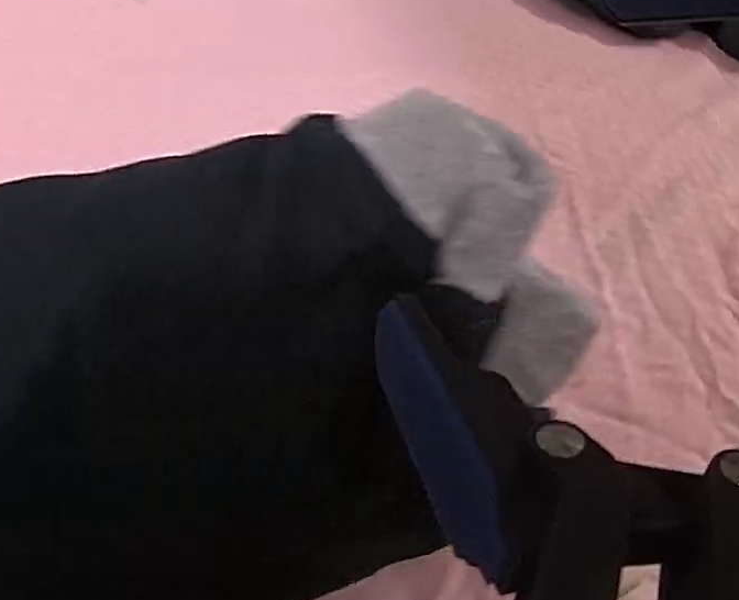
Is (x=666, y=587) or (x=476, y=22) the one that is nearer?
(x=666, y=587)

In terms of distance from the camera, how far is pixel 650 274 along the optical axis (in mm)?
306

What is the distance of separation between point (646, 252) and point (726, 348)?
0.209ft

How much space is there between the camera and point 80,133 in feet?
0.993

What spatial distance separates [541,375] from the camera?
0.200 metres

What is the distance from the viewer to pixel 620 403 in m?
0.266

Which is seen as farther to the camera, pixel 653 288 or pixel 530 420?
pixel 653 288

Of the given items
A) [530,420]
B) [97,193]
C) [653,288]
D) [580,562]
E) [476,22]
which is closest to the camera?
[580,562]

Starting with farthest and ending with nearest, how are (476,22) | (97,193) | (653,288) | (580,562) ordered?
(476,22) > (653,288) > (97,193) > (580,562)

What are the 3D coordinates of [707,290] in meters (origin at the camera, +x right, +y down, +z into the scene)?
(0.166, 0.006, 0.303)

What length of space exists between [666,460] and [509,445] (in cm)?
20.1

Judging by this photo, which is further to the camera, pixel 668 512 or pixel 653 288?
pixel 653 288

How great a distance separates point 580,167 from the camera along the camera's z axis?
0.341 metres

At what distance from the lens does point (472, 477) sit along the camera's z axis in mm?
87

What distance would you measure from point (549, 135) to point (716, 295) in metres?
0.125

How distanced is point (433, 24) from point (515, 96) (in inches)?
2.91

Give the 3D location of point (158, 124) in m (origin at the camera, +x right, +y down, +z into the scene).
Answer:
(-0.103, -0.086, 0.314)

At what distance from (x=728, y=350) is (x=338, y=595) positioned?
0.646 ft

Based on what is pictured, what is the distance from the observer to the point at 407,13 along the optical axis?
0.395 metres

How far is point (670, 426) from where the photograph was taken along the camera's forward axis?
261mm

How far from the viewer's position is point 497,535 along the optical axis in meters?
0.079

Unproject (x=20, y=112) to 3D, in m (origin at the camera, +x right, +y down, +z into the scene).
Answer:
(-0.177, -0.092, 0.303)
